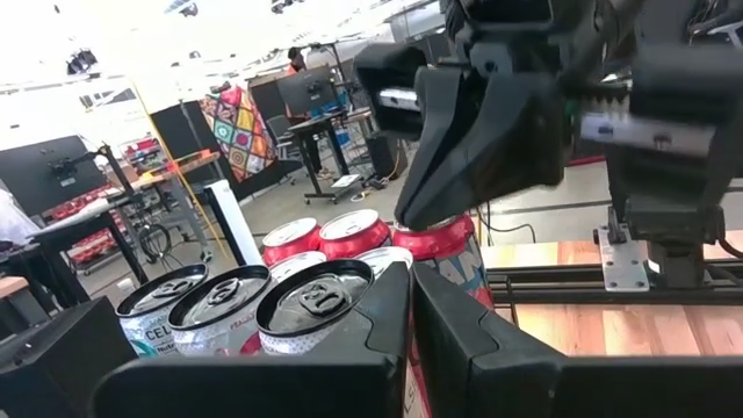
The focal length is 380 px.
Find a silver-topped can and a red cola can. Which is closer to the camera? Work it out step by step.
Silver-topped can: at (143, 309), depth ≈ 21.1 cm
Red cola can: at (445, 247), depth ≈ 27.1 cm
Comparison: 21.1 < 27.1
Closer: silver-topped can
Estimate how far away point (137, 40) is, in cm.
475.0
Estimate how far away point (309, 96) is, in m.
3.94
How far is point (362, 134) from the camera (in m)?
4.57
